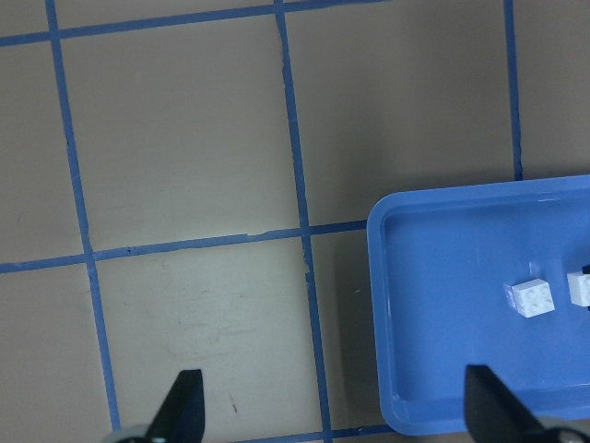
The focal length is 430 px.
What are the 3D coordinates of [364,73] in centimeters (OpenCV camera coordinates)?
(7.2, -16.1, 46.0)

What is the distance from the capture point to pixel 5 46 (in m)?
0.45

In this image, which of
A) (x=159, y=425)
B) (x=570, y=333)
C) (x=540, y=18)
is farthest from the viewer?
(x=570, y=333)

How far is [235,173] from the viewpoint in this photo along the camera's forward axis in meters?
0.47

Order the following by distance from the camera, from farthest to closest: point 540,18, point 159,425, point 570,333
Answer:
point 570,333, point 540,18, point 159,425

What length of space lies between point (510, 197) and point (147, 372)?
443 mm

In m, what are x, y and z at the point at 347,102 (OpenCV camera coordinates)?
(0.054, -0.130, 0.463)

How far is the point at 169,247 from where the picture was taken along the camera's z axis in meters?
0.47

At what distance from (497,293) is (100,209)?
1.484 ft

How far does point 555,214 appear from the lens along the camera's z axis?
474 mm

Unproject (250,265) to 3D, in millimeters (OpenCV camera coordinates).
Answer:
(-53, 47, 477)

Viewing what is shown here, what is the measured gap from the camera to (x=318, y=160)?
1.535 feet

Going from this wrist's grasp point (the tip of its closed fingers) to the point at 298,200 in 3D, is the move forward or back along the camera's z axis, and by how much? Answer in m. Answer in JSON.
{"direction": "forward", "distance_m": 0.311}

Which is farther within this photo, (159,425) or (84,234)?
(84,234)

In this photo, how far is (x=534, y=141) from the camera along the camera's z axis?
18.44 inches

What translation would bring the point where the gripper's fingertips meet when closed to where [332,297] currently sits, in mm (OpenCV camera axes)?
(27, 26, 321)

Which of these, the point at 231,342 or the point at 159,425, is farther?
the point at 231,342

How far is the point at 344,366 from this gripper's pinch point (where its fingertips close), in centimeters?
34.7

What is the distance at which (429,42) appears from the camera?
18.02 inches

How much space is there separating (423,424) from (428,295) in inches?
5.44

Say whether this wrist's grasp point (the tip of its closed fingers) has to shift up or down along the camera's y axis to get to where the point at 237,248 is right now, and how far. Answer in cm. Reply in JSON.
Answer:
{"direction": "up", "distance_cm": 2.9}

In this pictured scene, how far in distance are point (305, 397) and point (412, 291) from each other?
6.79 inches

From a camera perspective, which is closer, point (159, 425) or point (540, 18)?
point (159, 425)

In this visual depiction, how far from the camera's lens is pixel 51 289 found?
0.48 metres

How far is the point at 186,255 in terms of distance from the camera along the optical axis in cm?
47.5

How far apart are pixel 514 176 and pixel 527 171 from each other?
0.049ft

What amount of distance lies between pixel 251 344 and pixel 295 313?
0.203 feet
